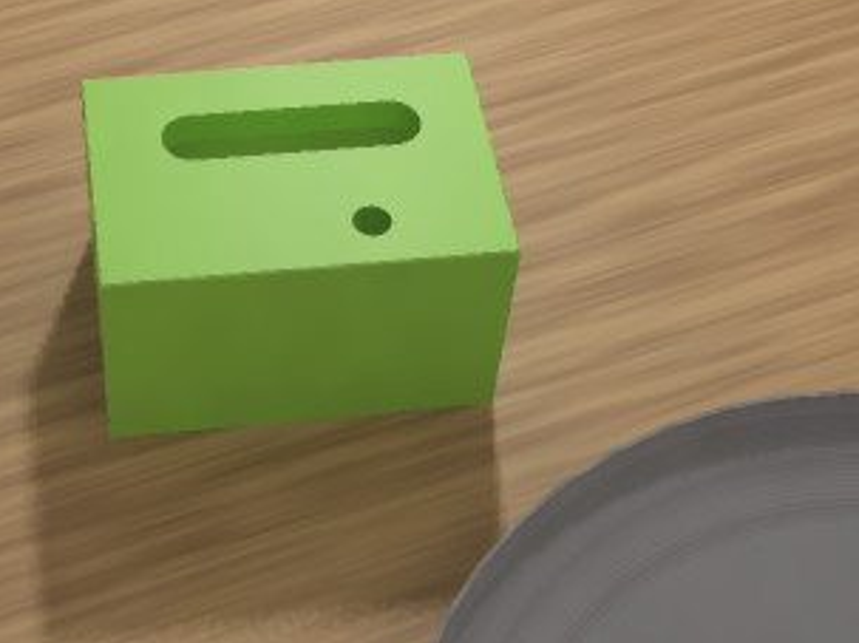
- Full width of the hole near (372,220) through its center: 9 millimetres
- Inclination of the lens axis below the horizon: 51°
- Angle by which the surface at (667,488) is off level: 25°
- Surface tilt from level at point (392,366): 90°
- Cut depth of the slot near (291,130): 9 millimetres
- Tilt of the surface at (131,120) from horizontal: 0°
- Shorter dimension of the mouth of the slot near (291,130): 14 millimetres
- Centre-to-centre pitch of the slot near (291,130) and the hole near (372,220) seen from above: 32 millimetres
